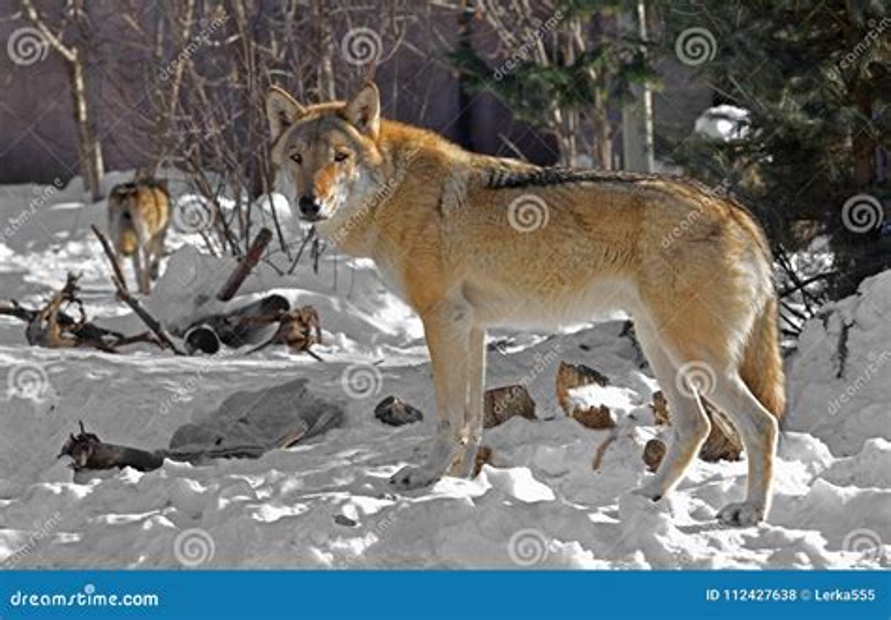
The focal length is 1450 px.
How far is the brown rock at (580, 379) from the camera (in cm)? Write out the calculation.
Edge pixels: (562, 409), (606, 376)
Actual size ≈ 28.0 cm
Size in the image = √((606 - 562)² + (409 - 376)²) = 55 px
Distance = focal length × actual size / size in the image = 1450 × 28.0 / 55 = 738.2 cm
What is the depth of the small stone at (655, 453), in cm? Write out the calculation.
Edge pixels: (660, 439), (648, 470)
Actual size ≈ 14.9 cm
Size in the image = √((660 - 648)² + (470 - 439)²) = 33 px
Distance = focal length × actual size / size in the image = 1450 × 14.9 / 33 = 654.7 cm
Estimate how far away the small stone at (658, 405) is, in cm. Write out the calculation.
Edge pixels: (656, 390), (662, 425)
Actual size ≈ 17.3 cm
Size in the image = √((662 - 656)² + (425 - 390)²) = 36 px
Distance = focal length × actual size / size in the image = 1450 × 17.3 / 36 = 696.8 cm
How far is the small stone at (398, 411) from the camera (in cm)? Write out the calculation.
Edge pixels: (382, 398), (421, 420)
Actual size ≈ 23.1 cm
Size in the image = √((421 - 382)² + (420 - 398)²) = 45 px
Distance = focal length × actual size / size in the image = 1450 × 23.1 / 45 = 744.3 cm
